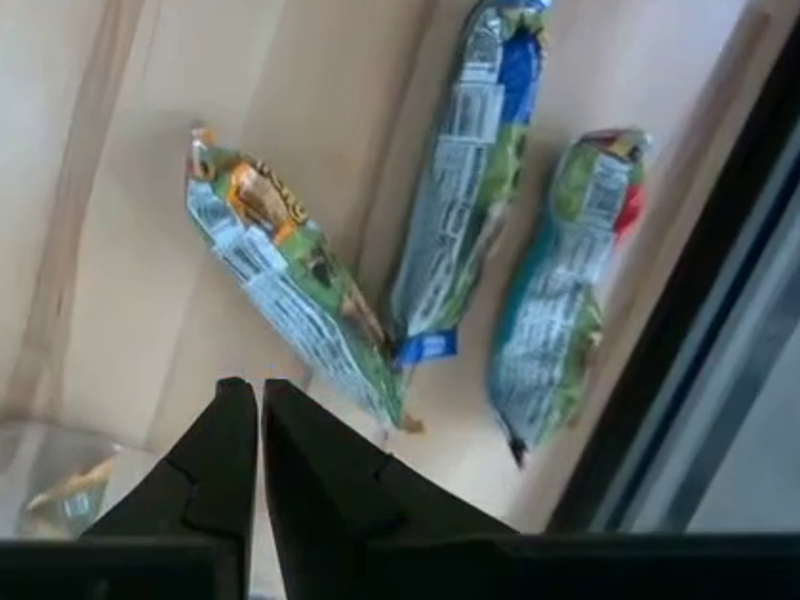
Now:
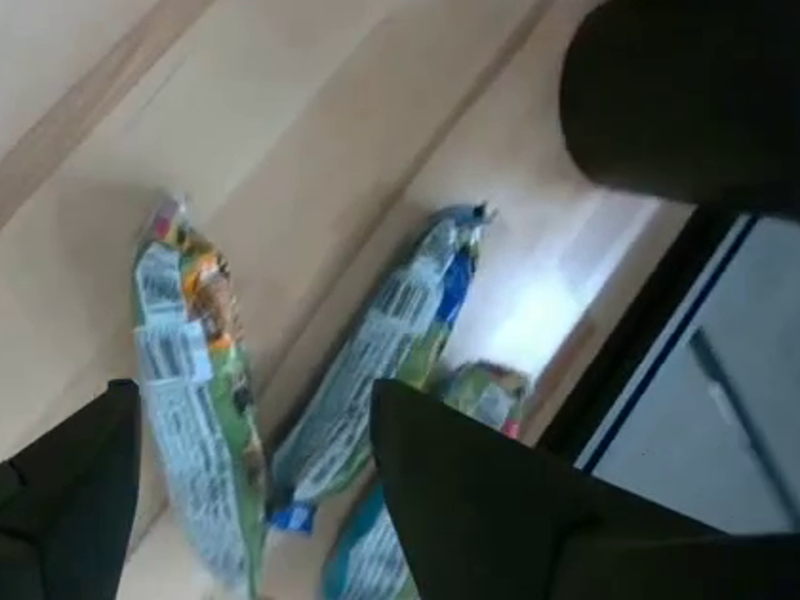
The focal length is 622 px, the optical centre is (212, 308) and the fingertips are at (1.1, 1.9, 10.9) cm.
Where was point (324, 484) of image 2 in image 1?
[434, 315]
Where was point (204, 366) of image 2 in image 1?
[277, 258]
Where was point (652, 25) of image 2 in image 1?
out of view
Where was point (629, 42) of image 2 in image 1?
out of view
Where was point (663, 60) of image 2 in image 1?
out of view
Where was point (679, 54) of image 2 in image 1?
out of view
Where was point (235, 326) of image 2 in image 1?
[295, 213]
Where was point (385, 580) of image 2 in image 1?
[544, 373]
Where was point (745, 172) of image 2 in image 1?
out of view
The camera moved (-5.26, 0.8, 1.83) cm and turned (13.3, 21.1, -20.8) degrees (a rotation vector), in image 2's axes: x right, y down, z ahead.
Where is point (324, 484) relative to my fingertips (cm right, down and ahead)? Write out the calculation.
In image 1: (434, 315)
Lens distortion: small
Without the rotation = (434, 315) rotated by (-13.3, -21.1, 20.8) degrees = (161, 494)
Shift in x = 161 - 324 = -163 px
Pixels from centre = 161 - 212 = -51 px
Depth = (focal length * move right - pixels from centre * move ahead) / shift = (622 * (-5.26) - (-51) * 1.83) / (-163) = (-3271.72 - (-93.33)) / (-163) = -3178.39 / (-163) = 19.5 cm
Right of the camera = (x - centre x) * depth / focal length = (324 - 212) * 19.5 / 622 = 3.5 cm
Down from the camera = (y - centre y) * depth / focal length = (484 - 308) * 19.5 / 622 = 5.5 cm
From the fingertips = (right, down, depth) - fingertips = (3.5, 5.5, 19.5) - (1.1, 1.9, 10.9) = (2.4, 3.6, 8.6) cm
Between the fingers? no
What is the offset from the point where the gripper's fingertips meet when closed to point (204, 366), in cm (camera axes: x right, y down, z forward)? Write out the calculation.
In image 1: (277, 258)
Lens distortion: small
Without the rotation = (277, 258) rotated by (-13.3, -21.1, 20.8) degrees = (35, 387)
Shift in x = 35 - 204 = -169 px
Pixels from centre = 35 - 212 = -177 px
Depth = (focal length * move right - pixels from centre * move ahead) / shift = (622 * (-5.26) - (-177) * 1.83) / (-169) = (-3271.72 - (-323.91)) / (-169) = -2947.81 / (-169) = 17.4 cm
Right of the camera = (x - centre x) * depth / focal length = (204 - 212) * 17.4 / 622 = -0.2 cm
Down from the camera = (y - centre y) * depth / focal length = (366 - 308) * 17.4 / 622 = 1.6 cm
From the fingertips = (right, down, depth) - fingertips = (-0.2, 1.6, 17.4) - (1.1, 1.9, 10.9) = (-1.3, -0.3, 6.5) cm
Between the fingers? no
